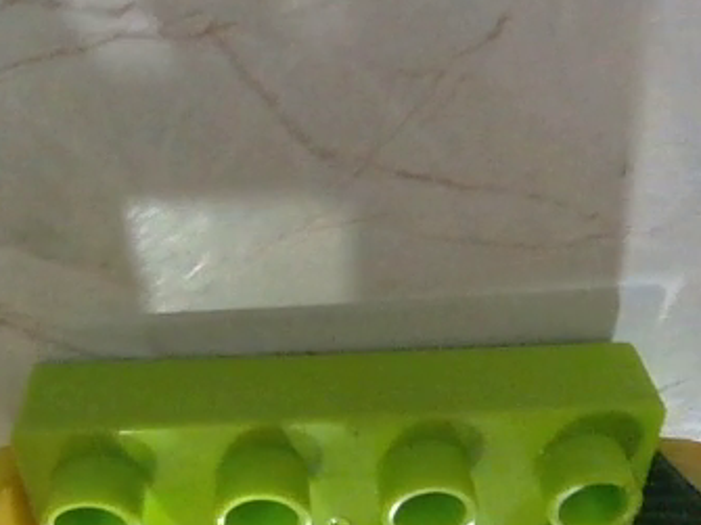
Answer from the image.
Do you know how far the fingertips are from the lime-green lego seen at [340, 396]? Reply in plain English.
It's 0.018 m.
